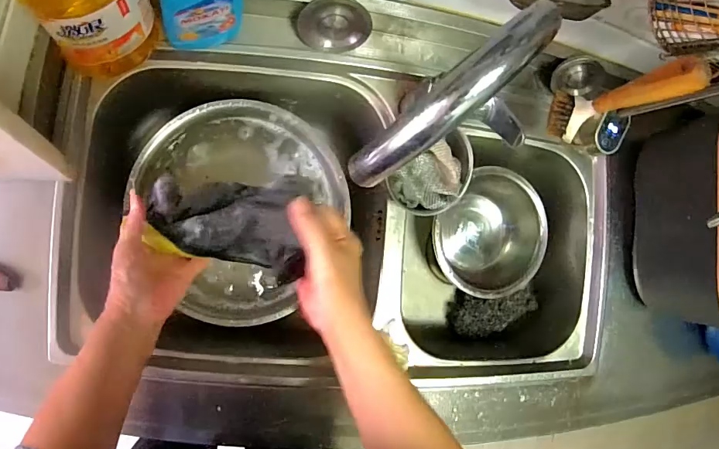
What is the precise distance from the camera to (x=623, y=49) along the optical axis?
1.867 feet

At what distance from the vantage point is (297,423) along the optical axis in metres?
0.58

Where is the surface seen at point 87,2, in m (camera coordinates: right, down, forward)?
(-0.265, -0.226, 0.381)

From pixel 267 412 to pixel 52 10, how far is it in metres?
0.53

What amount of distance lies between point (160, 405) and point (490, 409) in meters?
0.43

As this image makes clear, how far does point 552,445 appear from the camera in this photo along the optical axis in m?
1.50

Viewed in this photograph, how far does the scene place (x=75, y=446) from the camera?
0.29 m

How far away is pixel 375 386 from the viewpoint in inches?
15.74

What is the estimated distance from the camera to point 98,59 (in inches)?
16.78

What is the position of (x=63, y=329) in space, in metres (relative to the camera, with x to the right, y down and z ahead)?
(-0.346, 0.126, 0.473)

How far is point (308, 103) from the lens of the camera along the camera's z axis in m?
0.82

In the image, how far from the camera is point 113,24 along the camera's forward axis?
1.270 ft

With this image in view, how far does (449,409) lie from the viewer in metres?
0.58

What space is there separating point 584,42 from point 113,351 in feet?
2.19

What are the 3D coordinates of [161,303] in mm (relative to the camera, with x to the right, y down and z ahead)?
(-190, 77, 428)
